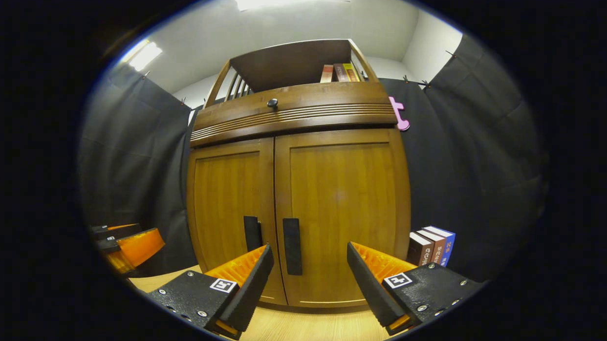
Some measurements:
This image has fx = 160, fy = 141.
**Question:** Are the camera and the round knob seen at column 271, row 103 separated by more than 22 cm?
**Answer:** yes

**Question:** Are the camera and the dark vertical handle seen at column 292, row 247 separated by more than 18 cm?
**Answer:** yes

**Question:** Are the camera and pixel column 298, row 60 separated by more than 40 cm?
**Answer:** yes

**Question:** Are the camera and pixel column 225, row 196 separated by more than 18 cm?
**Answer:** yes

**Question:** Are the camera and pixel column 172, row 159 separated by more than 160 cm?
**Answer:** no

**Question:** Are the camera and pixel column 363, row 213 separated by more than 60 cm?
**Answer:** no

